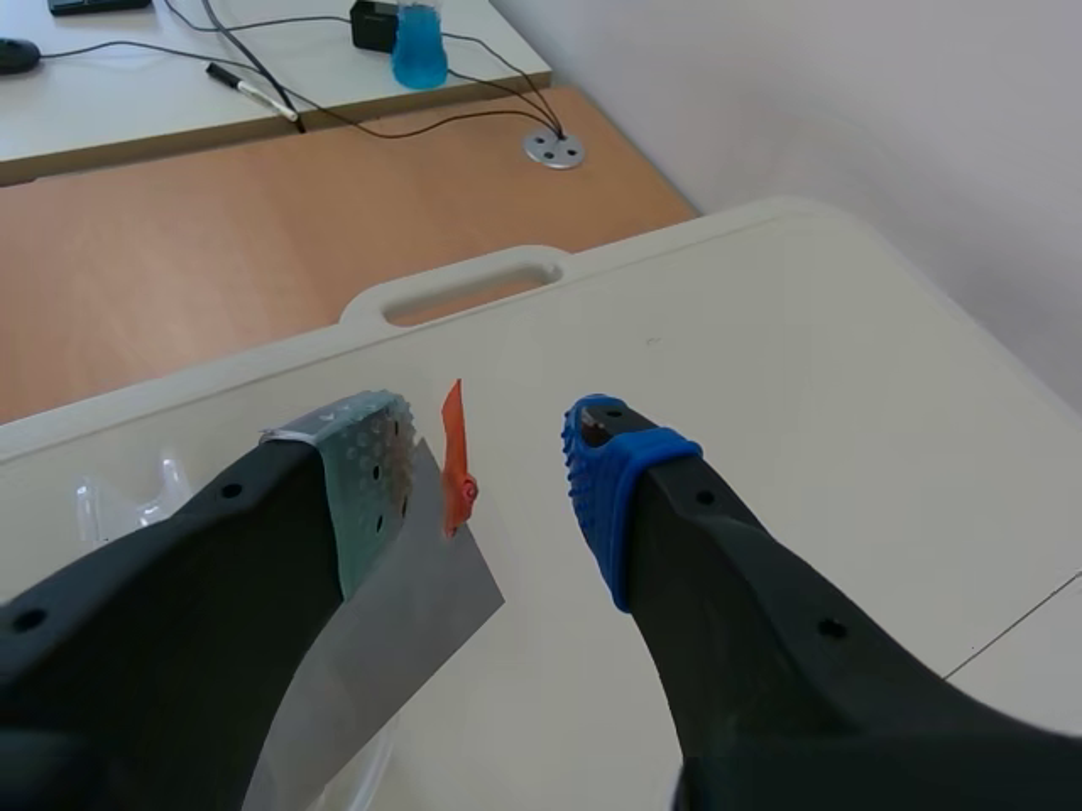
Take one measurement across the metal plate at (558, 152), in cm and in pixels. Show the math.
True span ~ 7.4 cm
Edge pixels: (523, 143), (584, 154)
Span in pixels = sqrt((584 - 523)**2 + (154 - 143)**2) = 62 px
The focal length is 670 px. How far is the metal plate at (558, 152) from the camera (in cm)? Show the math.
Distance from the camera = focal length * true span / span in pixels = 670 * 7.4 / 62 = 80.0 cm
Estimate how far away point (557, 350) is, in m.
0.34
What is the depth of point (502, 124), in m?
0.80
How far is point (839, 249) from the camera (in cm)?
41.2
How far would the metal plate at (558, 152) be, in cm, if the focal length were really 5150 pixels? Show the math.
Distance from the camera = focal length * true span / span in pixels = 5150 * 7.4 / 62 = 614.7 cm
